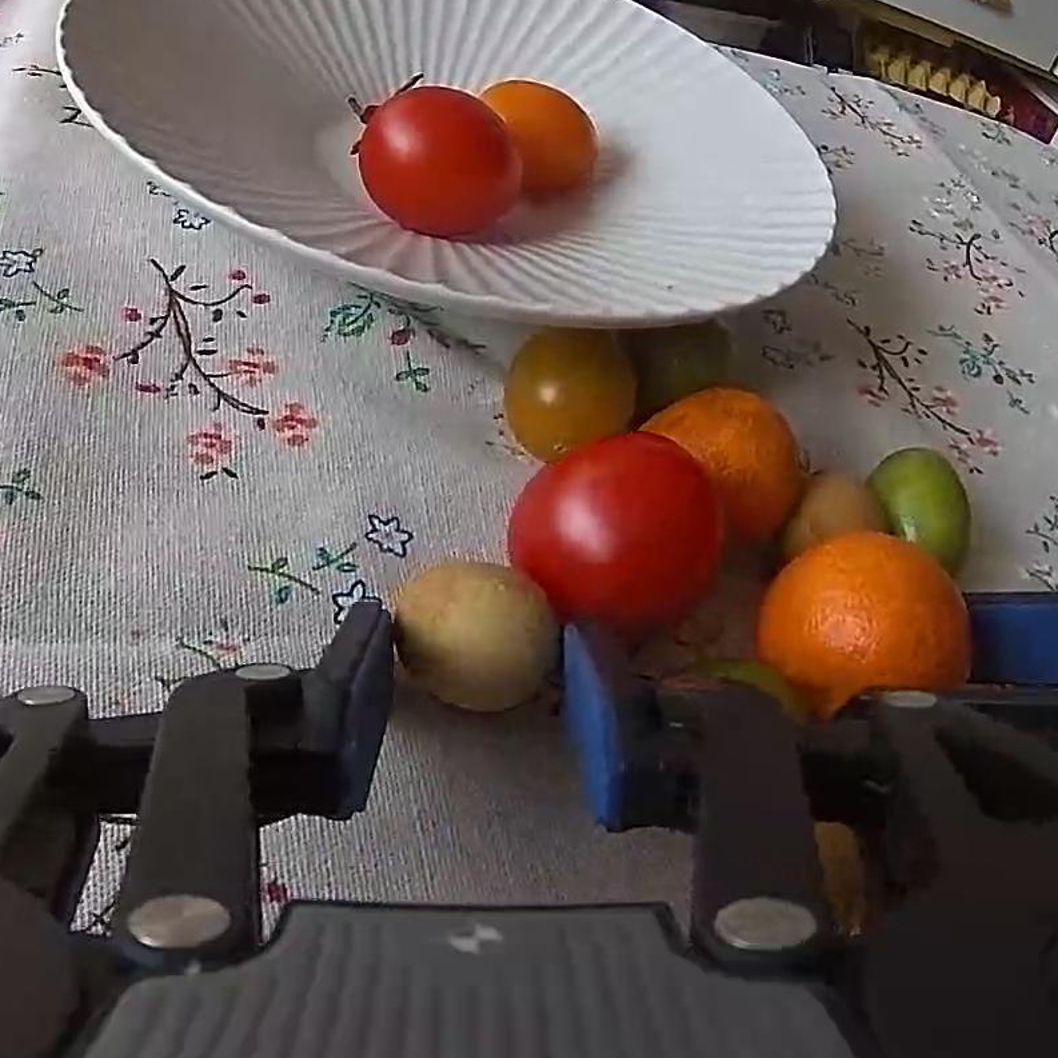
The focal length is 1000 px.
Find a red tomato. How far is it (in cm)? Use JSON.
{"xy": [613, 527], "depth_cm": 15.8}
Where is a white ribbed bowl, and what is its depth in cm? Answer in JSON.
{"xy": [239, 54], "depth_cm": 26.5}
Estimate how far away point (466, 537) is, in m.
0.191
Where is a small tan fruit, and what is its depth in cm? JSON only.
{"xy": [475, 641], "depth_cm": 14.4}
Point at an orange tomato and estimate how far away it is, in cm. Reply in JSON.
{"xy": [553, 134], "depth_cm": 26.3}
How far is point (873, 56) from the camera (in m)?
1.349
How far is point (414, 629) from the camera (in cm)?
14.7
